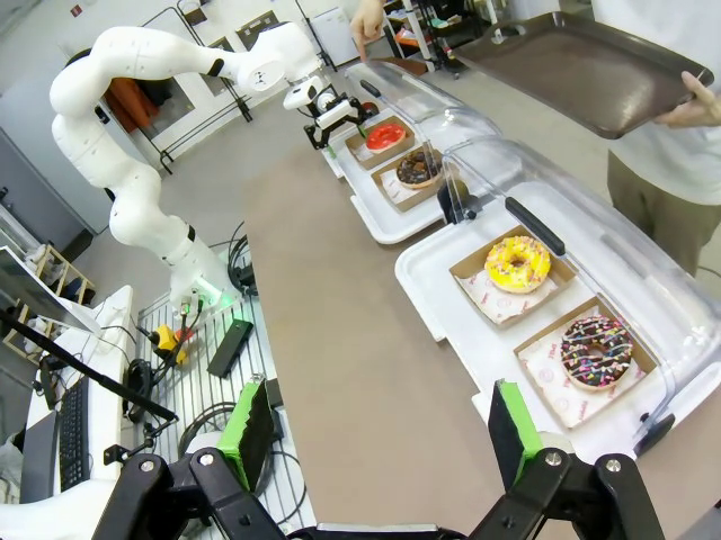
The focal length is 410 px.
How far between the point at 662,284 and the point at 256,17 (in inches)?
170.53

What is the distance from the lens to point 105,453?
0.792 metres

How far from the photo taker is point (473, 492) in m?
0.431

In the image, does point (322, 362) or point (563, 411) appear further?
point (322, 362)

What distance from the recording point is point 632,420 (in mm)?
388

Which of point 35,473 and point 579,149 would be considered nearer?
point 35,473

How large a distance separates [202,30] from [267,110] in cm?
112.1

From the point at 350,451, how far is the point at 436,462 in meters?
0.121

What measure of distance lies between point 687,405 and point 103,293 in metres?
3.565

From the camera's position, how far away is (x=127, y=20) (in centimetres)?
294.5

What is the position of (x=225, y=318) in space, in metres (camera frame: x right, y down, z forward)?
(-0.348, 0.103, 1.009)

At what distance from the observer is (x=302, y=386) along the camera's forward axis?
24.55 inches

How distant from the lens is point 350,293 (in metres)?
0.702

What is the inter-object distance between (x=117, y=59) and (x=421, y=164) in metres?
0.646

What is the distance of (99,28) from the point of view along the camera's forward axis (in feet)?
9.376

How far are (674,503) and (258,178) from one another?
1.158 m

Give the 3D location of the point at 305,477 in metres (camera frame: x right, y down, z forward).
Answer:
(-0.078, 0.279, 0.525)

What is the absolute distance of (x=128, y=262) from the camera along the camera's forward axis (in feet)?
9.879

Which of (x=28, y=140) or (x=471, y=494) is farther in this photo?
(x=28, y=140)

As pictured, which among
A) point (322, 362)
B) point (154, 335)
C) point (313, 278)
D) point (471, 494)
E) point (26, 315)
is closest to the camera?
point (471, 494)

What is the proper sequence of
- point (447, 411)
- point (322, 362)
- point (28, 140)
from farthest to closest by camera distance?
1. point (28, 140)
2. point (322, 362)
3. point (447, 411)

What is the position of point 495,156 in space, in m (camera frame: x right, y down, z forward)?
(0.177, -0.162, 0.508)

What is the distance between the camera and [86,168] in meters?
0.724
